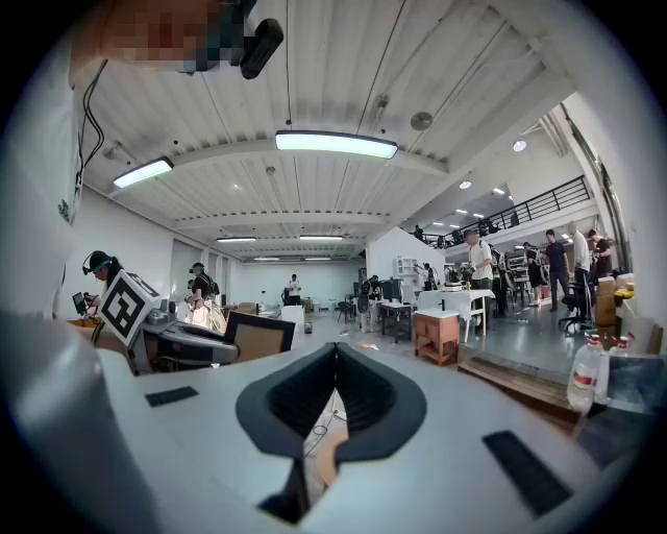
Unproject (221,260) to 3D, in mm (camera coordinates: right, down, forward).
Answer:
(-4409, -306, 5303)

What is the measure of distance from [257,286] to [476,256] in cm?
626.7

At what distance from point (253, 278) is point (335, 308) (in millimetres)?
3206

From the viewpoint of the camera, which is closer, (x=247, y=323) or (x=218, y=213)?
(x=247, y=323)

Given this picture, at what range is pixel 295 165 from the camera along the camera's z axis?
2028 mm

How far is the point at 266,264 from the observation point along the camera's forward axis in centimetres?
559.2

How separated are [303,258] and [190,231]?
12.605ft

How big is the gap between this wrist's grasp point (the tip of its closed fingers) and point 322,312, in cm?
577.2

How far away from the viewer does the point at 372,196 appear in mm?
2936

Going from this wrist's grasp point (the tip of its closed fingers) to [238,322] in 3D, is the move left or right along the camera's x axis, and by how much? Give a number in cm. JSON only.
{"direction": "left", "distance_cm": 13.9}

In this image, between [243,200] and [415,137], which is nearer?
[415,137]

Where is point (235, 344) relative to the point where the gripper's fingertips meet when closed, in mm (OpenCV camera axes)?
(-137, 57, 84)

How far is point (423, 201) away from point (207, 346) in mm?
3258

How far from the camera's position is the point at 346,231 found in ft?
14.93

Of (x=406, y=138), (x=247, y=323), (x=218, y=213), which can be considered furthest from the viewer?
(x=218, y=213)

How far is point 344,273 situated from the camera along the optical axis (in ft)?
19.52

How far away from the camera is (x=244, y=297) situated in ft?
17.48

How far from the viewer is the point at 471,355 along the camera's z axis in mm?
1704

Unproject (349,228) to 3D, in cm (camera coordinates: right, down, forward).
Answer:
(40.0, -114.7, 452.2)

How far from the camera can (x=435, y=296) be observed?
8.200 ft

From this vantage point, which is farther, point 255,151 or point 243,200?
point 243,200

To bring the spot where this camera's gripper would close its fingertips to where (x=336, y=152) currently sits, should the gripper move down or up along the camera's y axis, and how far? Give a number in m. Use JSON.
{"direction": "up", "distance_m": 1.384}

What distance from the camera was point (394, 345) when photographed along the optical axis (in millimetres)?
2908

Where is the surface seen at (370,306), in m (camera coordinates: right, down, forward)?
(0.895, 0.985, 3.976)

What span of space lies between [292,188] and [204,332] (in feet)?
9.51

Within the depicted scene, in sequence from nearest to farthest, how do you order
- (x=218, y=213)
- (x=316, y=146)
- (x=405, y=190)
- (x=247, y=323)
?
(x=247, y=323) → (x=316, y=146) → (x=405, y=190) → (x=218, y=213)

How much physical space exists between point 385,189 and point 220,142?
264.9 centimetres
